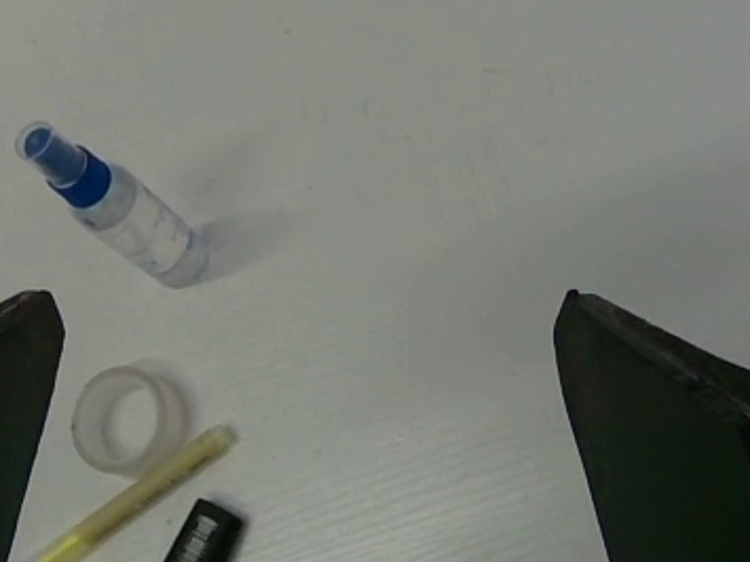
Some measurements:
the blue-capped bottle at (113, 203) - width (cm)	2.9
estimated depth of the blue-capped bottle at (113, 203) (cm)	35.5
